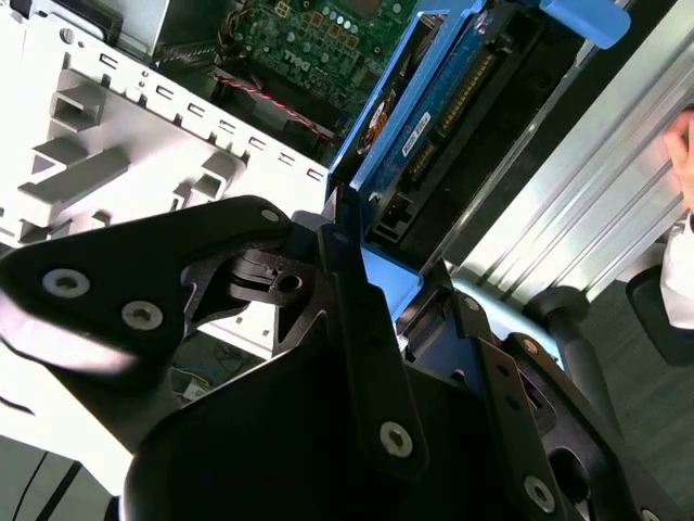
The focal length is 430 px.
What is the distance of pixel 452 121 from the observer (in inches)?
4.79

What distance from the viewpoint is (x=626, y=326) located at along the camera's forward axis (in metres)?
1.534

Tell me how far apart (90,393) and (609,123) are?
1.695ft

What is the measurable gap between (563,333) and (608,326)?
125.1 cm

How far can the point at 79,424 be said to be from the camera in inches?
2.52

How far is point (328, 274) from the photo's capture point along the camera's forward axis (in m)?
0.099

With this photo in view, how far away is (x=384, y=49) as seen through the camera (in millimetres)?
401

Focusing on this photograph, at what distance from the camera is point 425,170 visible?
12.9 centimetres

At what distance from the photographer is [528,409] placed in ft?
0.289

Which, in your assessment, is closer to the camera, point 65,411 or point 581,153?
point 65,411

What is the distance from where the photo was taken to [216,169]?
442mm

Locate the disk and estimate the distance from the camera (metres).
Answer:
(434, 118), 0.123 metres

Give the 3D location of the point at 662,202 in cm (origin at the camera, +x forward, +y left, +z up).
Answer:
(47.9, -35.8, 6.3)

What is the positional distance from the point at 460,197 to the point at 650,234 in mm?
490

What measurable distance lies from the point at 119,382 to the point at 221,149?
0.436 m

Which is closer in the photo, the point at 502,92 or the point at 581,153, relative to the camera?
the point at 502,92

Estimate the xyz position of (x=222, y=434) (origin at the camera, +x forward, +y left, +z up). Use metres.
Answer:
(0.062, 0.018, -0.026)

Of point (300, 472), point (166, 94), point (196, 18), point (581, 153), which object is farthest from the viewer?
point (581, 153)
